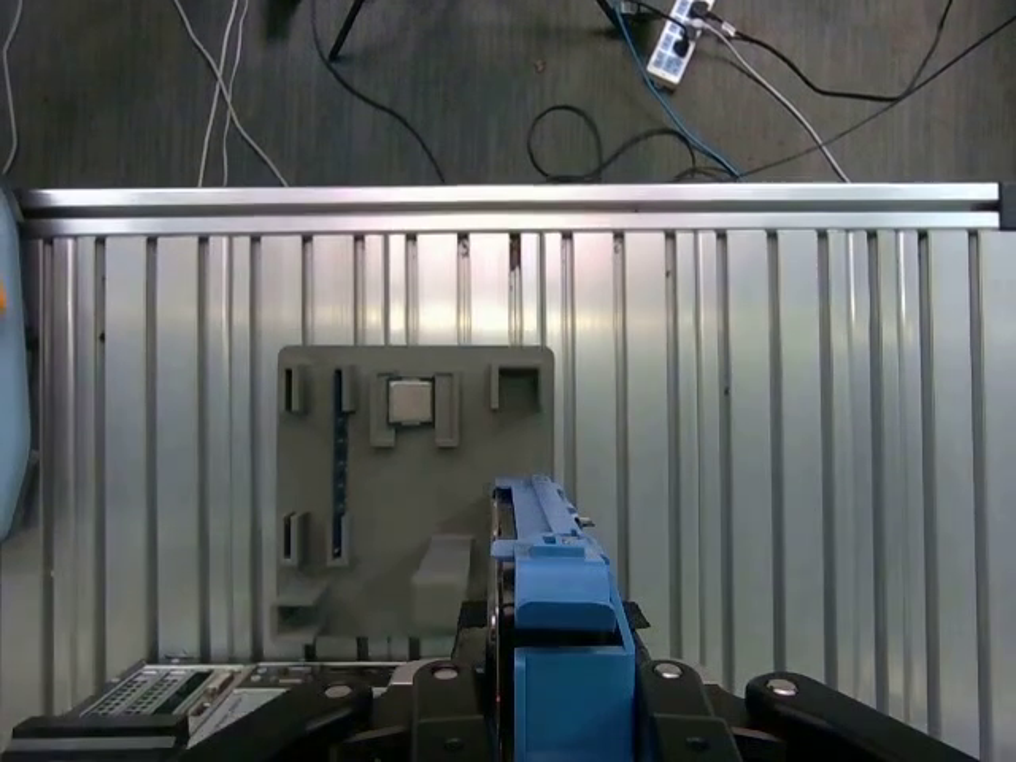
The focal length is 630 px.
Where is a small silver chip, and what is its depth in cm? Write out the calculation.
Position in the image: (410, 400)
Endpoints: (410, 378), (410, 424)
Span in the image = 424 - 378 = 46 px
Actual span ≈ 3.4 cm
Distance = focal length * actual span / span in the image = 630 * 3.4 / 46 = 46.6 cm
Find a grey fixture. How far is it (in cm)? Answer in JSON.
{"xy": [418, 477], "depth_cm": 47.0}
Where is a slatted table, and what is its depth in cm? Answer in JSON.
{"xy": [762, 397], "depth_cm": 48.5}
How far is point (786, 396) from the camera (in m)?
0.485
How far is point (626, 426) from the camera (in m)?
0.484
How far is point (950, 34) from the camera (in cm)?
136.6
